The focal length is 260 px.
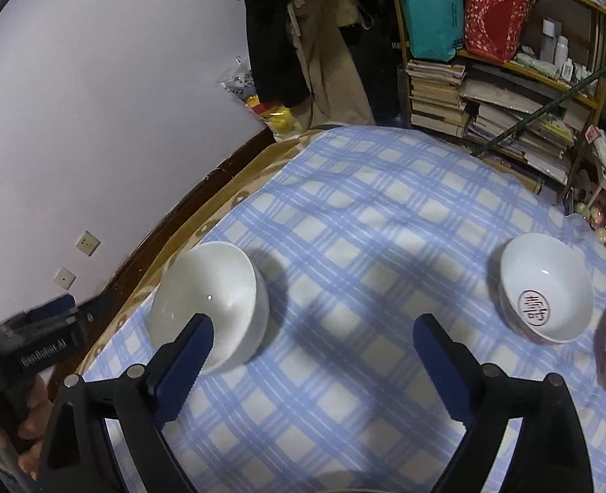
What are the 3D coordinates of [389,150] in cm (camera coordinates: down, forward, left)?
(-14.0, 34.7, -12.5)

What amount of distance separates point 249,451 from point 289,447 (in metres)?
0.042

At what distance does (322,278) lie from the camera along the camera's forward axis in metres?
0.264

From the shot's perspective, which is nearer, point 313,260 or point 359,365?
point 359,365

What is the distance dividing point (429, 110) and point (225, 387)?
974 mm

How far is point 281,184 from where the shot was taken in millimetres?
381

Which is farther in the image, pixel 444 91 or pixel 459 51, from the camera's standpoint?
pixel 444 91

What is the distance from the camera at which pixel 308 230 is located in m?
0.301

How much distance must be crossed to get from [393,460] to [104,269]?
1.215 meters

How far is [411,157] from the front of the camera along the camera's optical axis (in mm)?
327

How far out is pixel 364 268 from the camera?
0.850ft

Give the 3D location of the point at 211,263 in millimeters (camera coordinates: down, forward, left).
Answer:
(18, 263, 96)

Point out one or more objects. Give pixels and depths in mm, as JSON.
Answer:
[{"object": "white bowl", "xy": [211, 302], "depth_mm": 281}]

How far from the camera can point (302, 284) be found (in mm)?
267

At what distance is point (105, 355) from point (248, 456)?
291 millimetres

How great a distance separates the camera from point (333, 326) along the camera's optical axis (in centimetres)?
23.4

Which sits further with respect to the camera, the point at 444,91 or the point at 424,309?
the point at 444,91

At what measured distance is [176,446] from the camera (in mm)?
203
